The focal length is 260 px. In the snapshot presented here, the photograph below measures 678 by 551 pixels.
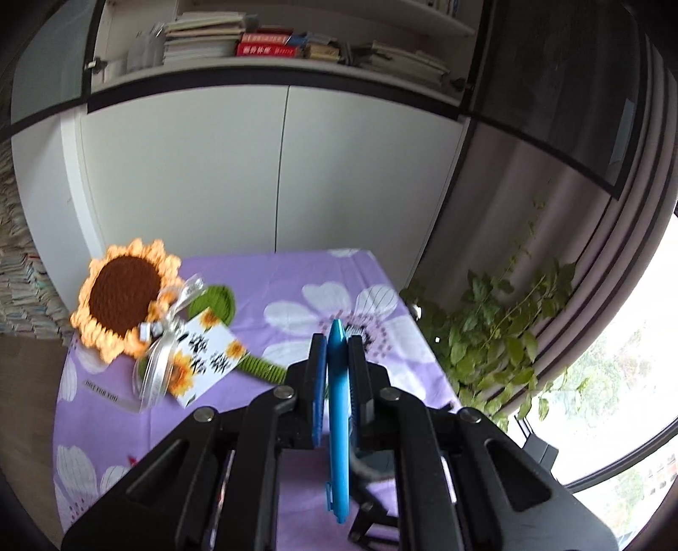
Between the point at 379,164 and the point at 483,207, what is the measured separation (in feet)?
1.183

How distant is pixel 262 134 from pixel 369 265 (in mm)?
378

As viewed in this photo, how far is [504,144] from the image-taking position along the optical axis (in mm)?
583

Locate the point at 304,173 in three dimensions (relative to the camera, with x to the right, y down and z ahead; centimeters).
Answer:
(-8.9, -25.7, 60.6)

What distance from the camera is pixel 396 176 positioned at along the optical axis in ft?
2.274

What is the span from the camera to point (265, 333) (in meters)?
0.351

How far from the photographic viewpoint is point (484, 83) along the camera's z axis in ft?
1.664

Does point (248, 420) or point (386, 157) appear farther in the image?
point (386, 157)

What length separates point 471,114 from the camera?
1.894 feet

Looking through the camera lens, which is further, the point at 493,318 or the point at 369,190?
the point at 369,190

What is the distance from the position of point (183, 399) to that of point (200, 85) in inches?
23.01

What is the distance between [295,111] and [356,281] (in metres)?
0.400

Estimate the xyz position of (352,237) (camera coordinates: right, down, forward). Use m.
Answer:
(0.037, -0.120, 0.795)

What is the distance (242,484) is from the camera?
40 mm

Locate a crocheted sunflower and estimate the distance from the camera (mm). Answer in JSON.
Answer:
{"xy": [123, 296], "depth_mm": 255}

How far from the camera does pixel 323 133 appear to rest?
55.0 cm

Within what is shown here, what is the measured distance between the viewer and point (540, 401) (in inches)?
18.48

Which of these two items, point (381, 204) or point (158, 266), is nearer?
point (158, 266)

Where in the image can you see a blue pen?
(339,416)
